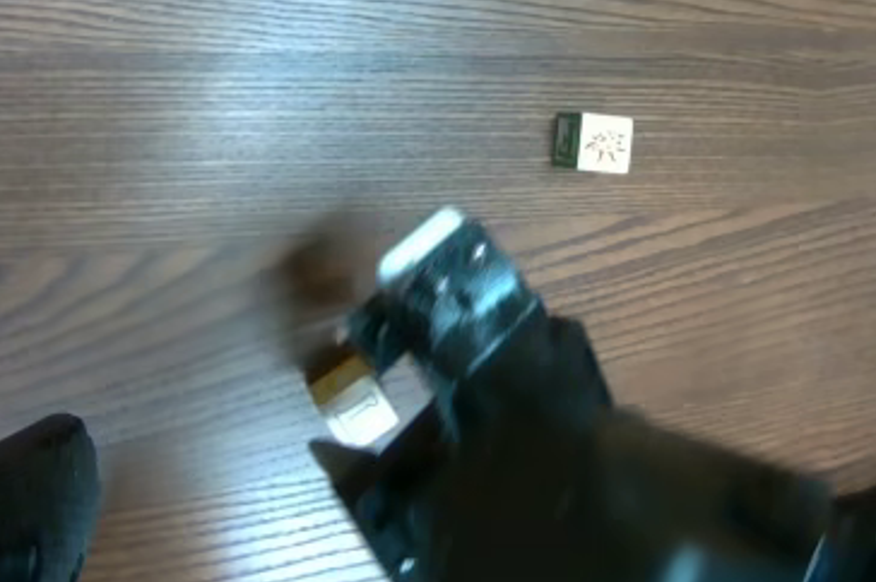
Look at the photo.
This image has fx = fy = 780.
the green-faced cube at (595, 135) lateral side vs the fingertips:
right
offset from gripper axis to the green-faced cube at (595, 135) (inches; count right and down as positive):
[2, 3]
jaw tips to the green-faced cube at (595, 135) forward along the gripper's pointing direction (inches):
12
